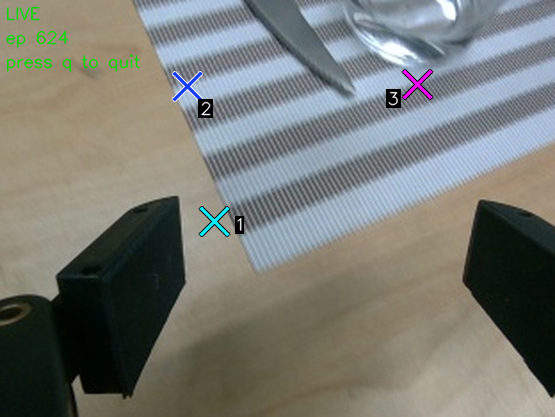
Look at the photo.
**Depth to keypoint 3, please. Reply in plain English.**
Roughly 16.7 cm.

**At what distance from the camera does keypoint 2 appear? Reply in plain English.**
15.7 cm, roughly.

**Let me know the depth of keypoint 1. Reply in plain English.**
Close to 13.8 cm.

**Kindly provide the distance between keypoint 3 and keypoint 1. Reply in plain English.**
Just about 10.7 cm.

